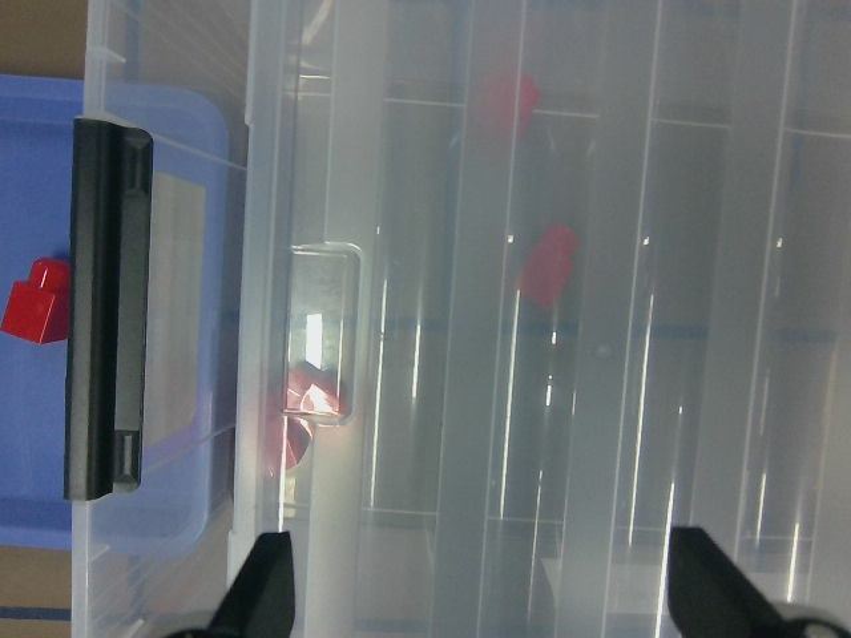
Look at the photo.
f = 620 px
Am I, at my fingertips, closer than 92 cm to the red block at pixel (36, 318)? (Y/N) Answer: Y
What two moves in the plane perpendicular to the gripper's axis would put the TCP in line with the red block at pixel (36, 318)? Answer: 29.1 cm left / 2.8 cm up
